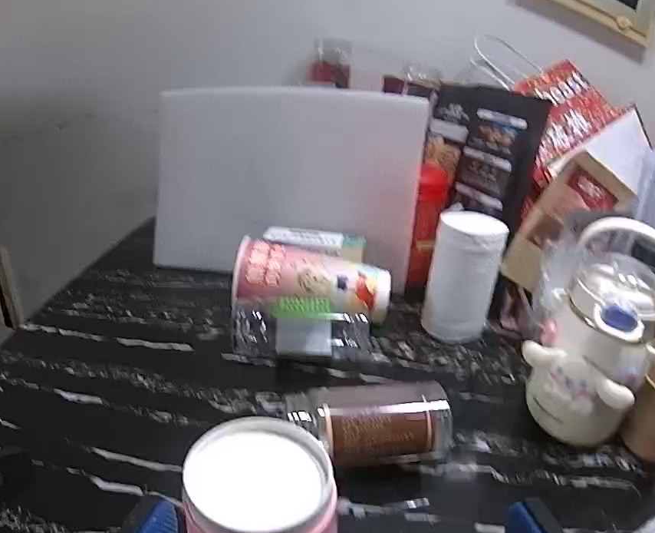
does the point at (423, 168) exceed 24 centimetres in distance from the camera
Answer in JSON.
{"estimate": true}
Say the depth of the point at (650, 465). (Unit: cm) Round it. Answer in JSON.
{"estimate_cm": 35}
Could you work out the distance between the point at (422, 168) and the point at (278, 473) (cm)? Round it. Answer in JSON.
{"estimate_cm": 48}
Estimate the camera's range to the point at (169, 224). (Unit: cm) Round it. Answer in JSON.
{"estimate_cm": 65}
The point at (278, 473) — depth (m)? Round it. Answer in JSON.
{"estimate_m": 0.17}
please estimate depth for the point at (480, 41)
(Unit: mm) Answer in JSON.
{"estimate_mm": 674}
